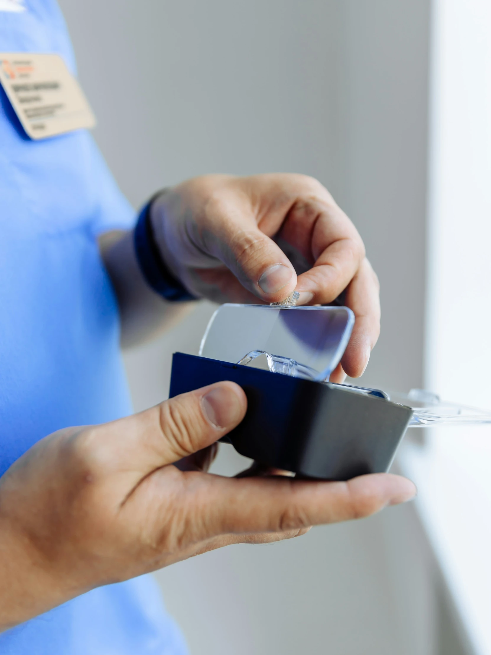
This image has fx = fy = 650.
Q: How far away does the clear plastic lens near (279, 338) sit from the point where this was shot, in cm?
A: Estimated at 26.1 centimeters.
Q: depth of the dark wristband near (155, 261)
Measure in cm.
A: That's 37.1 centimeters.
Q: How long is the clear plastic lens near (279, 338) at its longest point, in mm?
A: Roughly 57 millimeters at its longest.
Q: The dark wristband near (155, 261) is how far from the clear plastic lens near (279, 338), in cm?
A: Looks like 13.5 centimeters.
